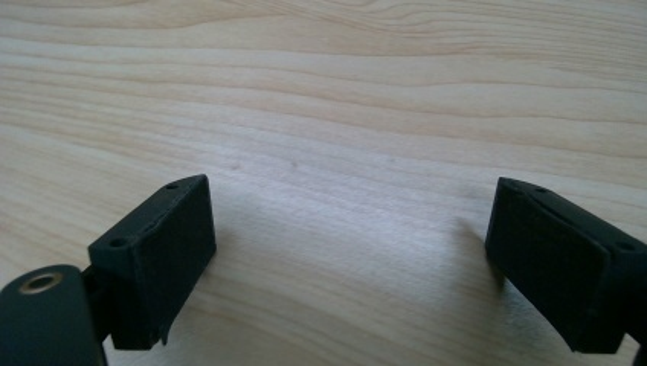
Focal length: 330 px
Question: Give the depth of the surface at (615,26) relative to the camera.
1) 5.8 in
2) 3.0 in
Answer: 1

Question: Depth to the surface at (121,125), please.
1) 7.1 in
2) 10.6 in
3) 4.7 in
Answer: 3

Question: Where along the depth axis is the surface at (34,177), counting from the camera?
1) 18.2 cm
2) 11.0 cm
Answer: 2

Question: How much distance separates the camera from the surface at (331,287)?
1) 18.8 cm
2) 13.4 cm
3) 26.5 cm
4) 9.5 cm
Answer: 4

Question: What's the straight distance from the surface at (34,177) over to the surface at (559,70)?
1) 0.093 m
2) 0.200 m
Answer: 2

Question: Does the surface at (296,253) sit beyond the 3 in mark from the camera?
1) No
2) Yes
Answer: 2

